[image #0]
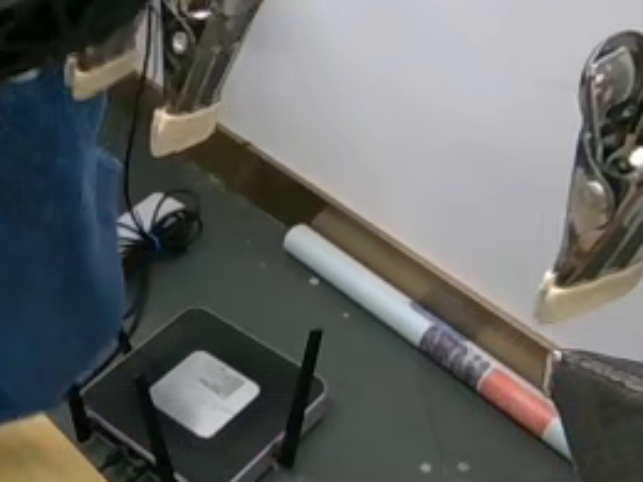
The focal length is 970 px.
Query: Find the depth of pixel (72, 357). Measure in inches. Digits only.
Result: 13.6
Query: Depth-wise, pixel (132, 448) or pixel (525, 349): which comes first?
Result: pixel (132, 448)
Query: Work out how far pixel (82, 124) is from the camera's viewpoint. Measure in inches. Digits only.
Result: 10.6
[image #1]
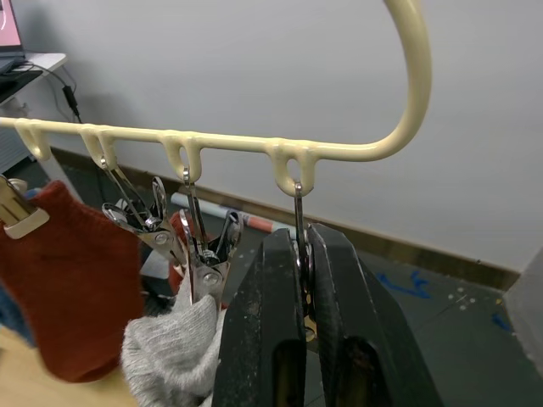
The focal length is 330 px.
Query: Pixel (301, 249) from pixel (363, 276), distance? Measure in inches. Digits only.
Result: 1.0
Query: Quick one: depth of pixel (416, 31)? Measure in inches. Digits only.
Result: 2.7
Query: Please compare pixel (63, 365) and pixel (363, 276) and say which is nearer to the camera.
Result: pixel (363, 276)
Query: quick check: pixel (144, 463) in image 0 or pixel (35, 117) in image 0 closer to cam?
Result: pixel (35, 117) in image 0
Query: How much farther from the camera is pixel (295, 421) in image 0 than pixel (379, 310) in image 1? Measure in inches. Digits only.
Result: 40.3
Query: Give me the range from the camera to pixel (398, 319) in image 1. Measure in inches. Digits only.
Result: 2.5
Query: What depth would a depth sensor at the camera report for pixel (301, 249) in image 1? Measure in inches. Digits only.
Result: 3.8
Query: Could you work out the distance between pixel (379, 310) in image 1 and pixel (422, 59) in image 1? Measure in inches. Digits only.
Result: 2.1
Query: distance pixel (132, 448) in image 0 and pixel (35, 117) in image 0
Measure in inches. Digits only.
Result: 34.2
